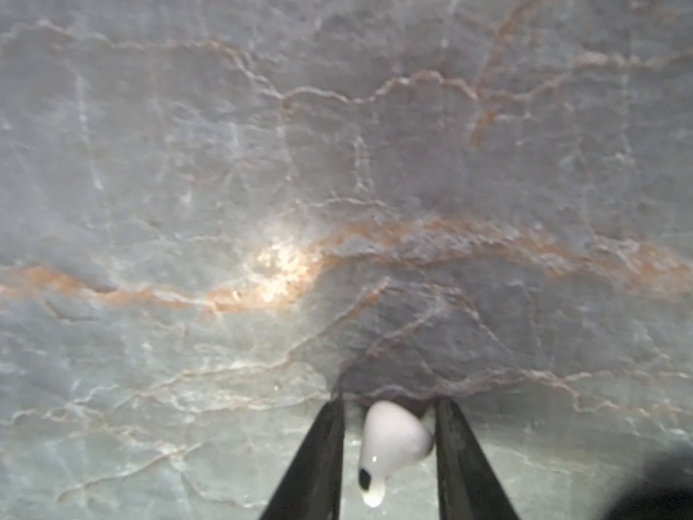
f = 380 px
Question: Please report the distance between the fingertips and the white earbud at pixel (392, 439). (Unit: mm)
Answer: 4 mm

